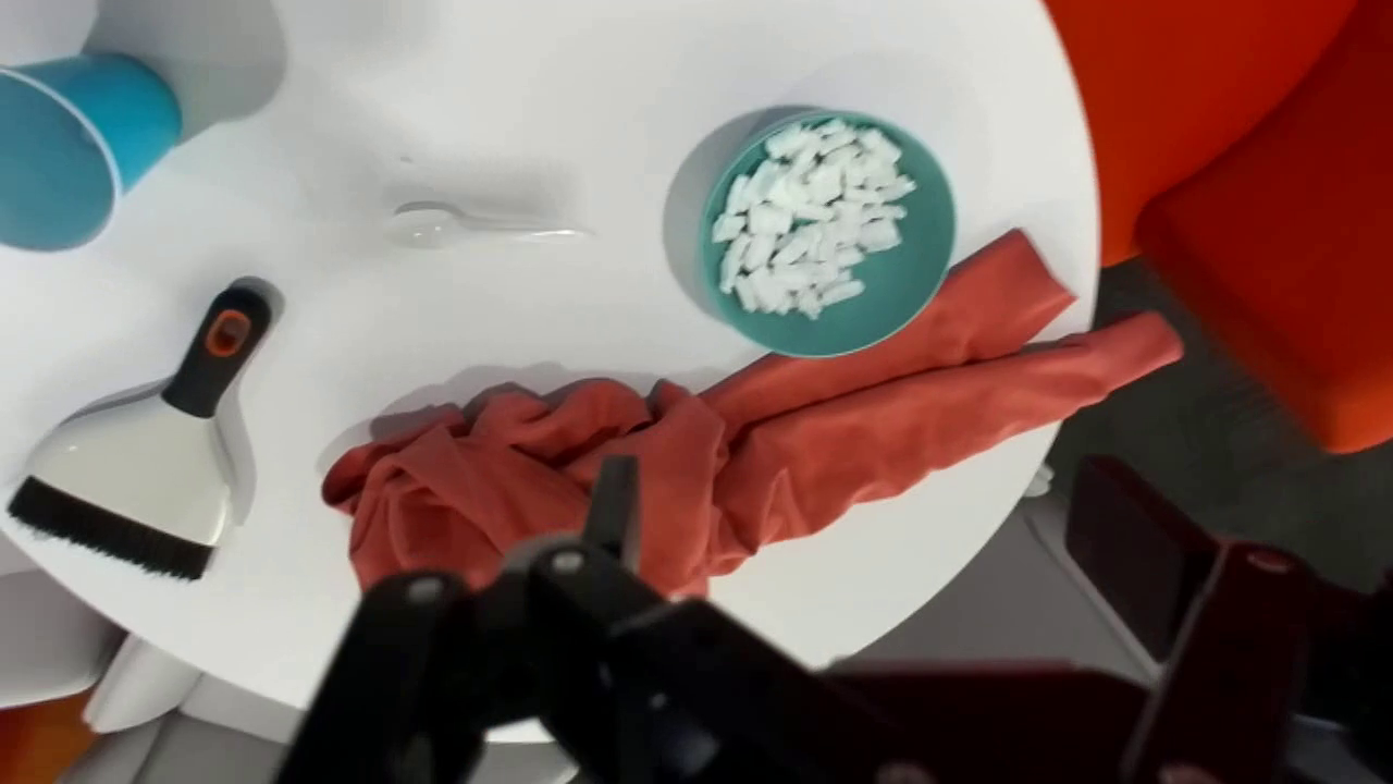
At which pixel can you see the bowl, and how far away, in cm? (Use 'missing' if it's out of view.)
921,239, 56.4 cm
